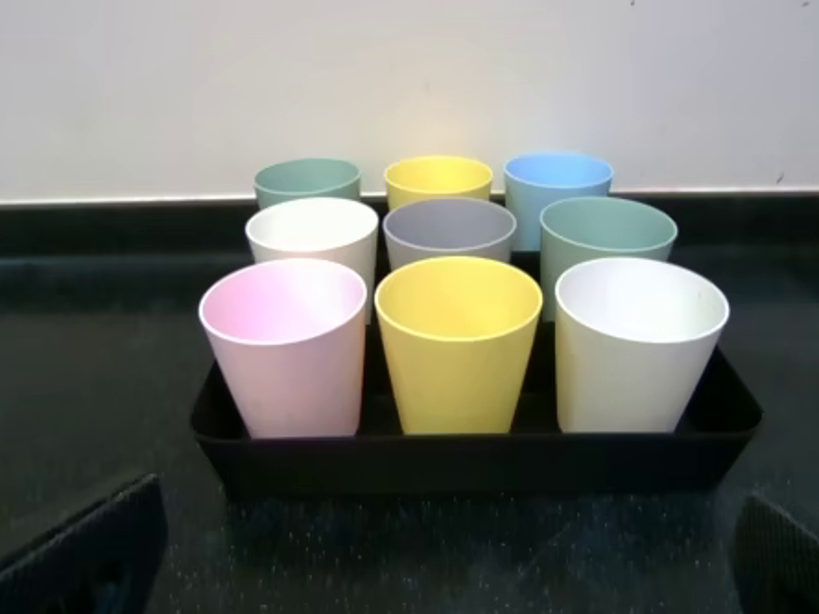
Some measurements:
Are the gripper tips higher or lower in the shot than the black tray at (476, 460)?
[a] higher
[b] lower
b
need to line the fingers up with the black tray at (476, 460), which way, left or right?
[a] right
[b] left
a
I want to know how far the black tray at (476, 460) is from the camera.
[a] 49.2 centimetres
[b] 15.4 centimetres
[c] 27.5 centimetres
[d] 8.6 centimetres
c
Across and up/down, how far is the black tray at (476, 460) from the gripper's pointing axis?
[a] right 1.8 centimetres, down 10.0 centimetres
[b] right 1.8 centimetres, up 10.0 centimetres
a
